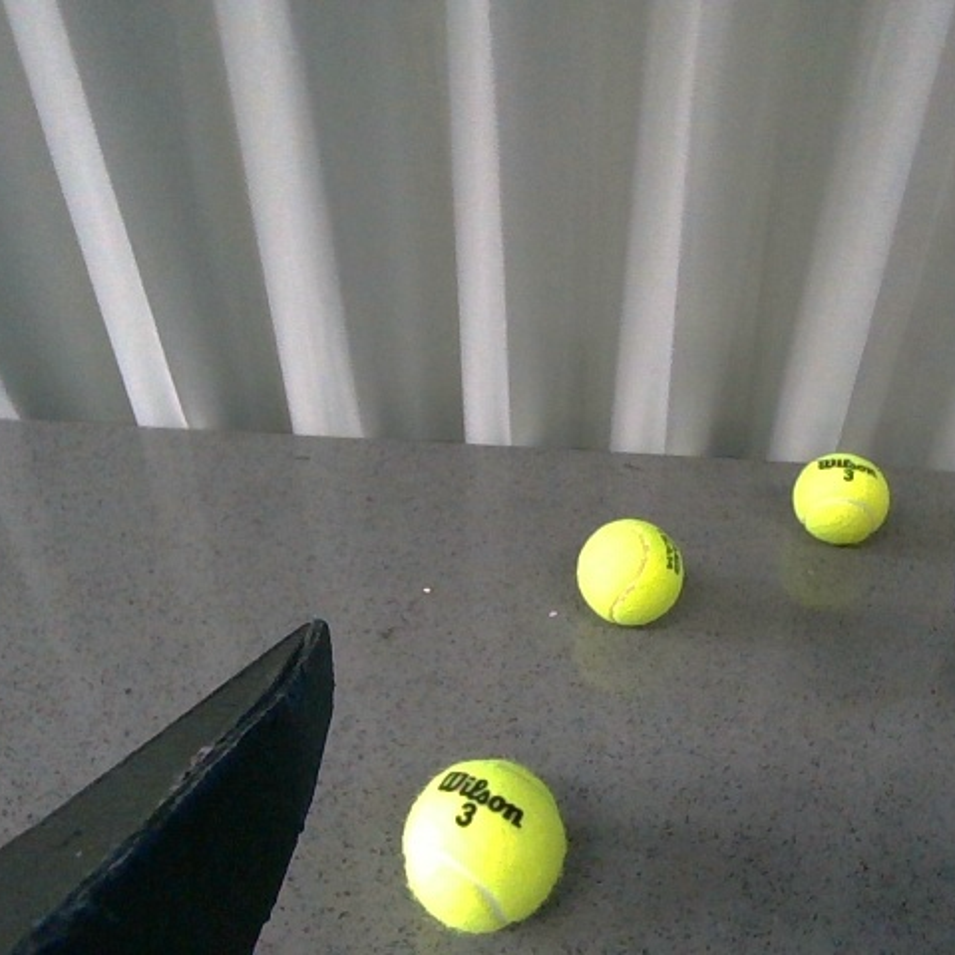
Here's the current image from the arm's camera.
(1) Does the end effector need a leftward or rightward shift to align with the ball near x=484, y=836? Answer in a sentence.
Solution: The lateral correction needed for the ball near x=484, y=836 is to the left.
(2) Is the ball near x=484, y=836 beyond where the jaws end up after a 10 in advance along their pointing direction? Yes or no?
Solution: no
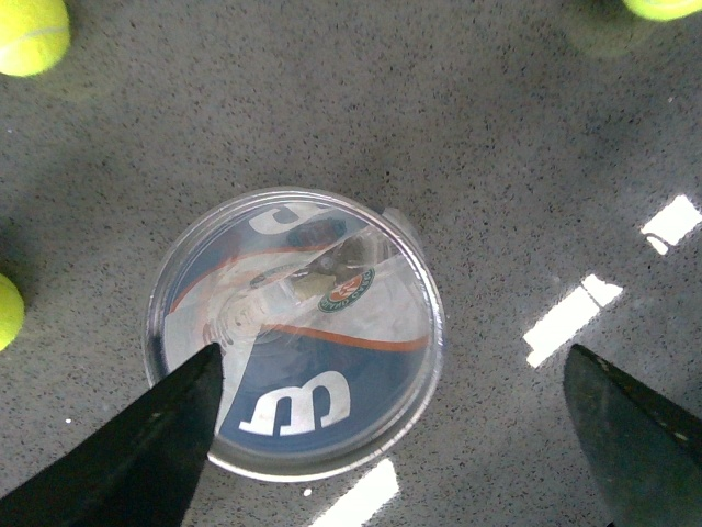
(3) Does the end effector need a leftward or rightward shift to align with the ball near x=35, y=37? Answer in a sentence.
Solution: The lateral correction needed for the ball near x=35, y=37 is to the left.
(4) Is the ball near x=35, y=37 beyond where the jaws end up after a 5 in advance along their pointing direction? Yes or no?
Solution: yes
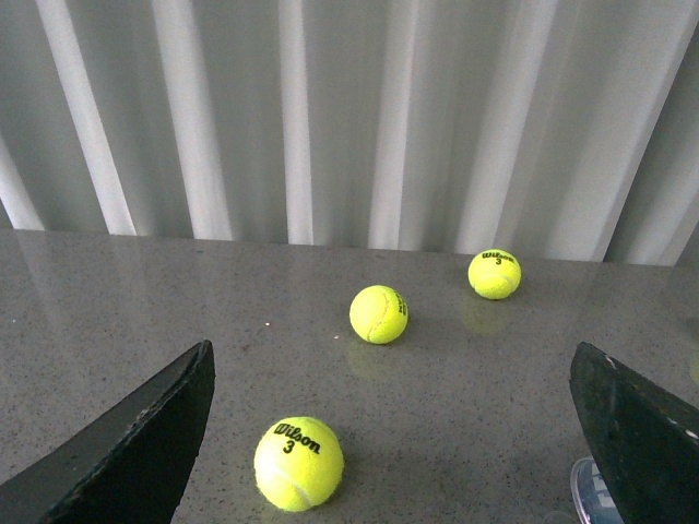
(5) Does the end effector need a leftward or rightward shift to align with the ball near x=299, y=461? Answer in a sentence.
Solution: The lateral correction needed for the ball near x=299, y=461 is to the left.
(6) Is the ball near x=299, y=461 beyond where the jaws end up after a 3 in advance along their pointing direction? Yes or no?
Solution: yes
